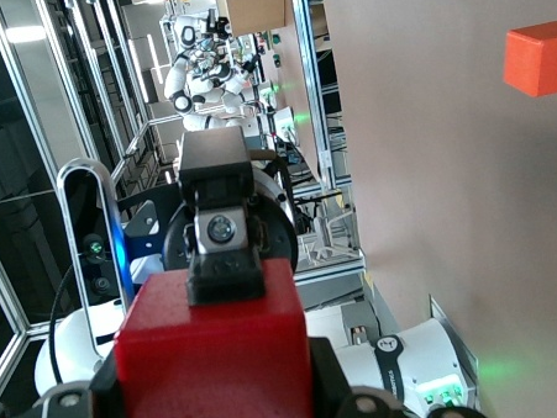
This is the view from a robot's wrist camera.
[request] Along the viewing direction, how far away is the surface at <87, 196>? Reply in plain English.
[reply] From where the picture was taken, the surface at <87, 196> is about 11.5 in away.
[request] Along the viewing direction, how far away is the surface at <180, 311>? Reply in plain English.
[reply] From where the picture was taken, the surface at <180, 311> is about 5.4 in away.
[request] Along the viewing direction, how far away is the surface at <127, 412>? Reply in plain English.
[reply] From where the picture was taken, the surface at <127, 412> is about 5.1 in away.
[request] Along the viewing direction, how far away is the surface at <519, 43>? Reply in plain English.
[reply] From where the picture was taken, the surface at <519, 43> is about 16.2 in away.
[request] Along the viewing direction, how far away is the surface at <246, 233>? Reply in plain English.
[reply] From where the picture was taken, the surface at <246, 233> is about 6.4 in away.
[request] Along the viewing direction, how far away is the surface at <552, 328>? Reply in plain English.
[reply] From where the picture was taken, the surface at <552, 328> is about 22.2 in away.
